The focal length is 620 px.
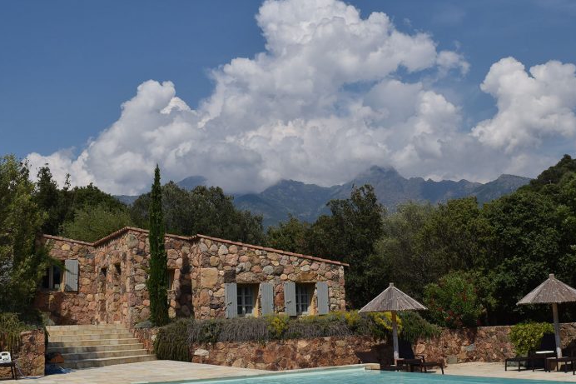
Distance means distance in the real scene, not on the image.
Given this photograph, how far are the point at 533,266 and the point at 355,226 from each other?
37.6 ft

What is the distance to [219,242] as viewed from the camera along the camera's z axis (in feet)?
70.5

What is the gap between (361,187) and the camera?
3509cm

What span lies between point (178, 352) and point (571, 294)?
37.2 ft

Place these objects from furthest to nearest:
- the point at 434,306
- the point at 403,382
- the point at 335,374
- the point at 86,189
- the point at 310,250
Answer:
1. the point at 86,189
2. the point at 310,250
3. the point at 434,306
4. the point at 335,374
5. the point at 403,382

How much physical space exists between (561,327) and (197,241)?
11.9 metres

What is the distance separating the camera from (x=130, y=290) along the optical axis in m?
21.0

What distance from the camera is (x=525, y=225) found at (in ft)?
81.3

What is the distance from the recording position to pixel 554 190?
31589mm

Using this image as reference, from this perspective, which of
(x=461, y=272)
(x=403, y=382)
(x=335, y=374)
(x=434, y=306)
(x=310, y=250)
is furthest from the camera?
(x=310, y=250)

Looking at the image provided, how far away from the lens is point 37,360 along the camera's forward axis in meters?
15.6

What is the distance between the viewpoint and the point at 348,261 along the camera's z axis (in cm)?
3258

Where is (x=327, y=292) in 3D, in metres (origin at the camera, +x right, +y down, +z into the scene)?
(1.47, 3.73, 22.76)

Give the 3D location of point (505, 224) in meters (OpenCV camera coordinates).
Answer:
(9.02, 1.35, 25.12)

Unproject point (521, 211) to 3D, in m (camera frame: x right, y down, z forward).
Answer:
(9.66, 0.80, 25.04)

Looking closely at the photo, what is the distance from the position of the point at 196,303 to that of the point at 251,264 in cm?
234

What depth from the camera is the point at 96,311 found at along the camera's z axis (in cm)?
2417

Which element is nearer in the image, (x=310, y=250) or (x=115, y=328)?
(x=115, y=328)

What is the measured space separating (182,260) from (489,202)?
46.9ft

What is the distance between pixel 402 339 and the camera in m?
18.8

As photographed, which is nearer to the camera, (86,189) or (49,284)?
(49,284)

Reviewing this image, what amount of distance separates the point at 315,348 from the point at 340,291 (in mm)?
5295

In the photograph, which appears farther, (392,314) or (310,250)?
(310,250)
